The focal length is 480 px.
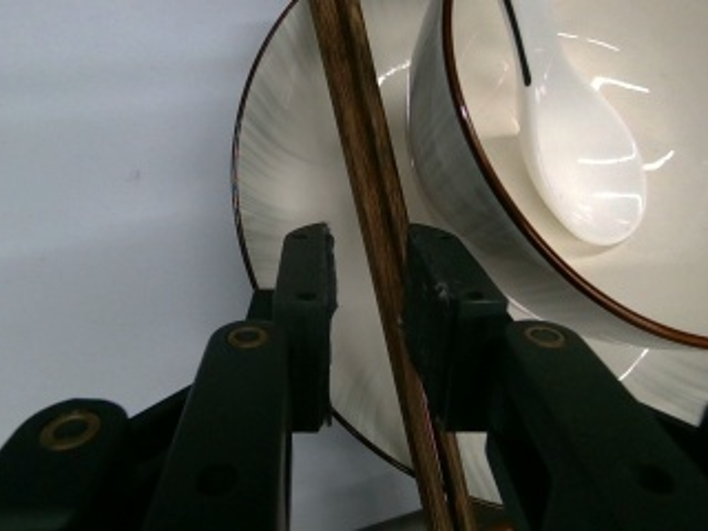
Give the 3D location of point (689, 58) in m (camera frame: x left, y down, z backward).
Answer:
(-0.094, -0.058, -0.138)

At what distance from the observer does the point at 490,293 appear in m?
0.079

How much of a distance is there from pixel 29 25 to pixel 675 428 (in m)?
0.188

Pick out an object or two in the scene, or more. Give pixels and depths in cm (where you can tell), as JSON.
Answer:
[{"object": "bowl", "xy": [576, 266]}, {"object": "white spoon", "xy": [576, 167], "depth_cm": 14.5}, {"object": "chopsticks", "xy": [370, 209], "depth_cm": 10.4}, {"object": "saucer", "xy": [295, 155], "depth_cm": 14.2}]

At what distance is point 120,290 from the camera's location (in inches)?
5.31

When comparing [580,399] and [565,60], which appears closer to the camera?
[580,399]

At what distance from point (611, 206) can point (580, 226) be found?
1.2 centimetres

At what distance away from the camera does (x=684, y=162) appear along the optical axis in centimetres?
14.3

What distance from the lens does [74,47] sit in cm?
14.4

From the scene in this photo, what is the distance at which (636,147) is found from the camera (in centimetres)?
14.8

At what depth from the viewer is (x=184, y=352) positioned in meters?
0.136

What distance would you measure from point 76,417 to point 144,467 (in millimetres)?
11

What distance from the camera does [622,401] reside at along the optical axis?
6.2cm

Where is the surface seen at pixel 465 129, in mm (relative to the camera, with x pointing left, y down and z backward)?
(-21, -25, -89)

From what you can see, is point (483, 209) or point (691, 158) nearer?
point (483, 209)

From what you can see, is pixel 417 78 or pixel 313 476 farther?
pixel 313 476

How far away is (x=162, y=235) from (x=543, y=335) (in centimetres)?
11.0

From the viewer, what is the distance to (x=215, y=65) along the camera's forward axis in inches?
6.14
